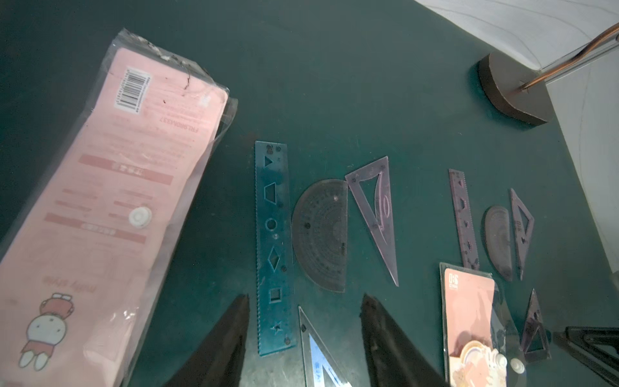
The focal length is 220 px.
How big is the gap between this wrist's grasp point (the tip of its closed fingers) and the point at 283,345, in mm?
92

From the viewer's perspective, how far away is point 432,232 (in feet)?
0.830

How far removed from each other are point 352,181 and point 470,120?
0.865ft

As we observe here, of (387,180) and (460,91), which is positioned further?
(460,91)

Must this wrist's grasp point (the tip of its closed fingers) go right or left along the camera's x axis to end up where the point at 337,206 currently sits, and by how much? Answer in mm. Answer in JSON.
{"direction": "right", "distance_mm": 29}

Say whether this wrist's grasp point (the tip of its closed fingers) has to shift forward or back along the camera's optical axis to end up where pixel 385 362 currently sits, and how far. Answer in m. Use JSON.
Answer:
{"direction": "back", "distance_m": 0.017}

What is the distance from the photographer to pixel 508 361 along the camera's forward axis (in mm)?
253

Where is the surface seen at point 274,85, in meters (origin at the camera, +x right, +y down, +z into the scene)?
(-0.033, -0.096, 0.215)

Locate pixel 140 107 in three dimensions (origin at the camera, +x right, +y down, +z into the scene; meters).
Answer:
(-0.112, -0.051, 0.145)

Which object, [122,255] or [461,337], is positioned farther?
[461,337]

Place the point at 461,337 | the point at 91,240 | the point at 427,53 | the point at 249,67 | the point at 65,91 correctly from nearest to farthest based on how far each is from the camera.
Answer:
1. the point at 91,240
2. the point at 65,91
3. the point at 249,67
4. the point at 461,337
5. the point at 427,53

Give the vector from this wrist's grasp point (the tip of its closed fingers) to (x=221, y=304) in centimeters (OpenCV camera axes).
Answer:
(-6.1, 2.7, 5.8)

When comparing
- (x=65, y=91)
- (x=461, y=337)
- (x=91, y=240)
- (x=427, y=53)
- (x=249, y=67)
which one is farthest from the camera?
(x=427, y=53)

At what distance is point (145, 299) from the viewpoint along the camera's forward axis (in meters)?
0.133

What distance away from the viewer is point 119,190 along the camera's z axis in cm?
13.1

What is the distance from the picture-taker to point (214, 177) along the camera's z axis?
173 millimetres

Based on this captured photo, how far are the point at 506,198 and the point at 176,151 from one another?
0.440m

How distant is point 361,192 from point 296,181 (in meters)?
0.072

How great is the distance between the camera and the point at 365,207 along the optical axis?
22.3 centimetres

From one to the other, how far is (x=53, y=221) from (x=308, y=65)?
23.4cm

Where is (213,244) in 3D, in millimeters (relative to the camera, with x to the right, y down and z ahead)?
(-69, 39, 161)

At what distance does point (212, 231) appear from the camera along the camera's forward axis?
0.163 meters

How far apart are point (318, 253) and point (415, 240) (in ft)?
0.396

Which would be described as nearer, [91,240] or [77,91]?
[91,240]

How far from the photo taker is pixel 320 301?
182 millimetres

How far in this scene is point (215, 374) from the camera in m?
0.065

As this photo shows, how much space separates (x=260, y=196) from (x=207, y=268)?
64 mm
